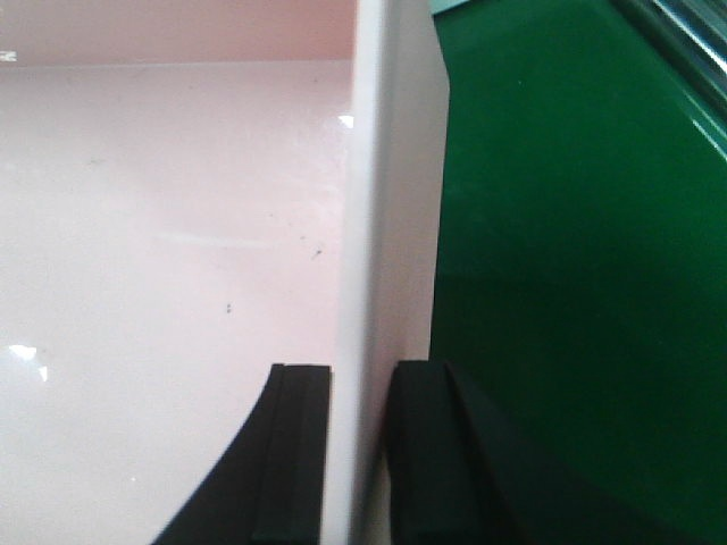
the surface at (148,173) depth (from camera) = 20.6 centimetres
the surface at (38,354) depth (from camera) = 21.9 centimetres
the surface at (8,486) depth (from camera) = 22.3 centimetres
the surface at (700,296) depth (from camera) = 29.8 centimetres
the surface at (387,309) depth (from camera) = 11.4 centimetres
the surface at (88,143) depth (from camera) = 21.1 centimetres
